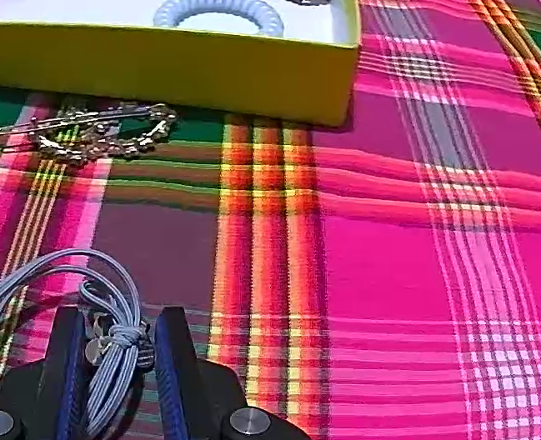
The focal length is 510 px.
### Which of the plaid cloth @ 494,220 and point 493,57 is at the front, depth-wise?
It looks like the plaid cloth @ 494,220 is nearer.

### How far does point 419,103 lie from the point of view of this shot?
I'd say 19.9 centimeters.

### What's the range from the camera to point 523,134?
Close to 19.9 centimeters.

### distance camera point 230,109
17.6 centimeters or so.

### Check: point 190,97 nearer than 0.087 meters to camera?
no

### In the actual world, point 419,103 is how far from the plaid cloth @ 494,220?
Close to 5.9 centimeters.

